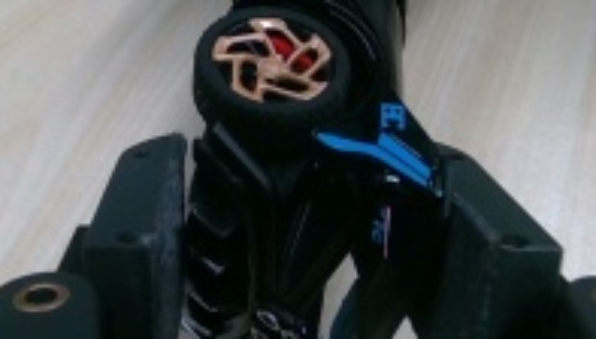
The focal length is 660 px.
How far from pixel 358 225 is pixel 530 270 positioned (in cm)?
2.4

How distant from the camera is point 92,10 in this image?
0.19 m

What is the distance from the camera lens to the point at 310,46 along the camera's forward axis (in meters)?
0.09

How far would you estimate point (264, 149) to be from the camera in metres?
0.09

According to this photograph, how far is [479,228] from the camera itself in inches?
2.80

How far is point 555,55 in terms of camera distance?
0.20 m

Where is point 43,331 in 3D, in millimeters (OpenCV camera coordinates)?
(-23, 15, 59)

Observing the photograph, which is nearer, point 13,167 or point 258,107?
point 258,107

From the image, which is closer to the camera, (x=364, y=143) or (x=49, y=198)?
(x=364, y=143)

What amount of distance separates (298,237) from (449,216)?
1.9 centimetres

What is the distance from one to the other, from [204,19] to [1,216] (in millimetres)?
82

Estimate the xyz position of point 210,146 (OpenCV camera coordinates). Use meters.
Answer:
(-0.012, -0.003, 0.088)

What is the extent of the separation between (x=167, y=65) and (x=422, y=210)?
0.389 feet

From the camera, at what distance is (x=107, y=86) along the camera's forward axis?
176 millimetres

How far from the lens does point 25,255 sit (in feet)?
0.48

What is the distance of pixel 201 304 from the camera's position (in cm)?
9.3

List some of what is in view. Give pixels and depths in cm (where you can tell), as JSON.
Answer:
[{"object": "copper-spoked wheel", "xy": [267, 68]}, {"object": "black-and-blue toy car", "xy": [304, 131], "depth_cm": 8.5}]

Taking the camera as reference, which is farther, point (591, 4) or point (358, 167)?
point (591, 4)
